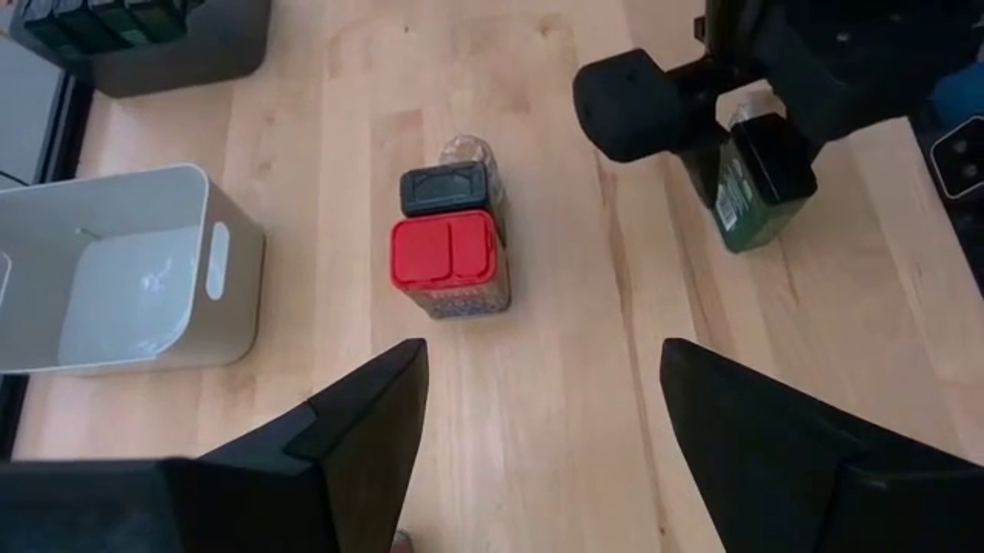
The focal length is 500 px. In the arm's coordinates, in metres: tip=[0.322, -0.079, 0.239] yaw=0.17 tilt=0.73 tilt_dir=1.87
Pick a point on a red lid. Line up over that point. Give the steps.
Red lid: pixel (442, 245)
Where the gripper would land: (556, 441)
Offset right in the picture ≈ -0.063 m
Offset up in the picture ≈ 0.109 m
Picture right, in the arm's axes = (cos(yaw), sin(yaw)) = (cos(0.17), sin(0.17)) = (0.986, 0.169)
Picture up, in the arm's axes = (-sin(yaw), cos(yaw)) = (-0.169, 0.986)
Move = offset right * picture right + offset up * picture up = -0.063 * (0.986, 0.169) + 0.109 * (-0.169, 0.986) = (-0.081, 0.097) m
New position = tip + move = (0.322, -0.079) + (-0.081, 0.097) = (0.241, 0.018) m
Length of the move = sqrt((-0.081)^2 + 0.097^2) = 0.126 m
Already lined up (within 0.02 m)? 0.126 >= 0.02, so no
